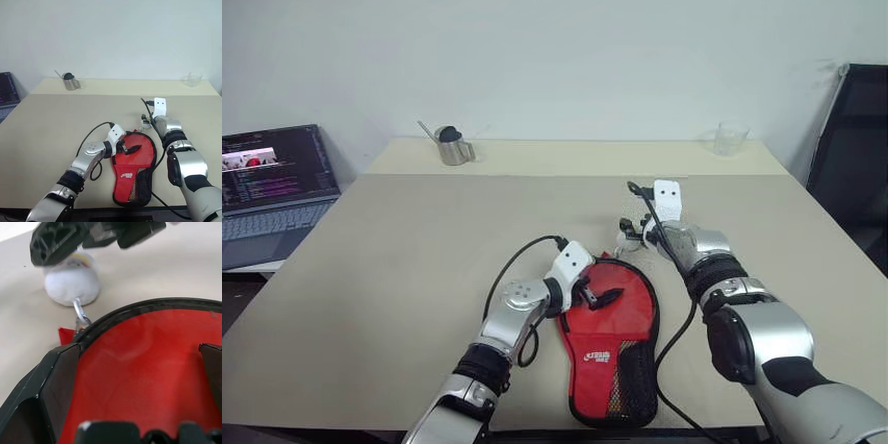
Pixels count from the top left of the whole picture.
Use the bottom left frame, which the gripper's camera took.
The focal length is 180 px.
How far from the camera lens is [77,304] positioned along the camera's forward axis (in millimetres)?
161

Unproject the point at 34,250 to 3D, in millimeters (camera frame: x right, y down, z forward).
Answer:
(-55, -59, 135)

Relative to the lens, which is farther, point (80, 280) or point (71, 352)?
point (80, 280)

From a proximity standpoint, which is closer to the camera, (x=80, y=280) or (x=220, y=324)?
(x=220, y=324)

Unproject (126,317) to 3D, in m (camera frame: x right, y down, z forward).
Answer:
(0.011, -0.010, 0.126)

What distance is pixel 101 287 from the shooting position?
0.642 ft

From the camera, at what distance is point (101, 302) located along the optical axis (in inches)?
6.97

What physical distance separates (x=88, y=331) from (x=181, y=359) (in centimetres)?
6.0

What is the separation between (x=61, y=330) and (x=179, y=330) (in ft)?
0.28

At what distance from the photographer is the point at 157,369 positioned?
10.1cm

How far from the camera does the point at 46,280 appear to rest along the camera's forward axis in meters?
0.16

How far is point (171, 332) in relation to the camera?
116mm

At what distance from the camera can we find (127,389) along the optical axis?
0.314ft

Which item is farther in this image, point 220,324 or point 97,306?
point 97,306

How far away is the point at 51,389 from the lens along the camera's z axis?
66 mm

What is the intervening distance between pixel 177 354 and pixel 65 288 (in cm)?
10.6
